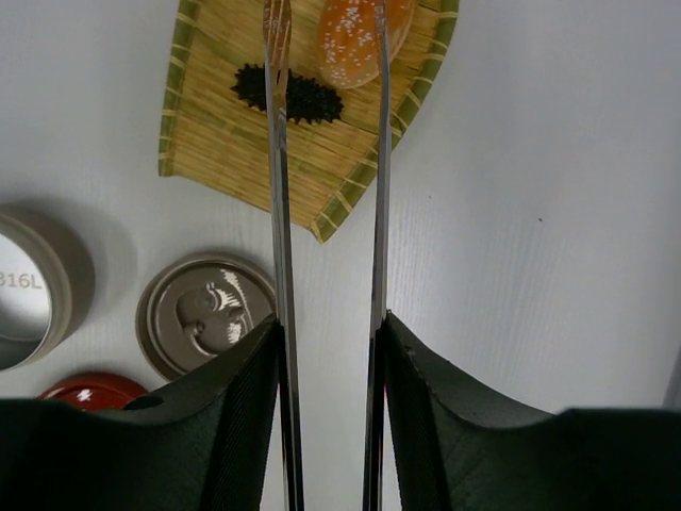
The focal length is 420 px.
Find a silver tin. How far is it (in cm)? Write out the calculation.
Location: (209, 298)
Opposite edges: (139, 341), (262, 271)
Size in the image = √((262 - 139)² + (341 - 271)²) = 142 px
Physical size ≈ 11.1 cm
Depth = focal length · physical size / size in the image = 420 · 11.1 / 142 = 32.8 cm
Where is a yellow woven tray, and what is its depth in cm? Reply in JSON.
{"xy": [214, 137], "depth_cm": 28.6}
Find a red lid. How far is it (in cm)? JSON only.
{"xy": [88, 391], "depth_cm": 33.9}
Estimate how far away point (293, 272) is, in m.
0.33
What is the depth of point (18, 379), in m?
0.34
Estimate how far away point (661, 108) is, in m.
0.32
